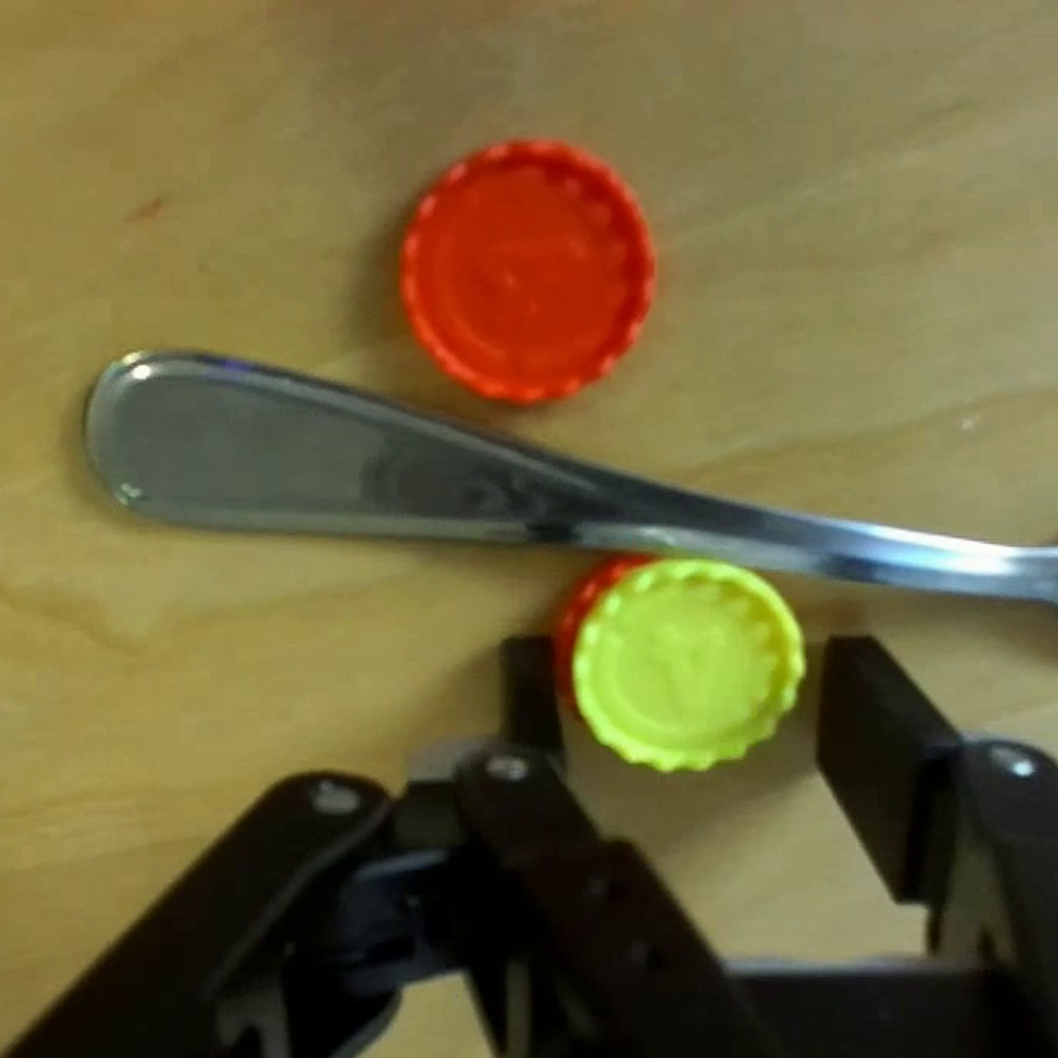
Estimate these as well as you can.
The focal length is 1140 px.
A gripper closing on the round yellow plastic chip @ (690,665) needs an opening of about 35 mm.
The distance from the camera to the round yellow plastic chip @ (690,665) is 162 mm.
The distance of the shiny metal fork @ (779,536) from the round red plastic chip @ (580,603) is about 29 mm.
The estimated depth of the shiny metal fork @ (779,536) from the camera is 154 mm.
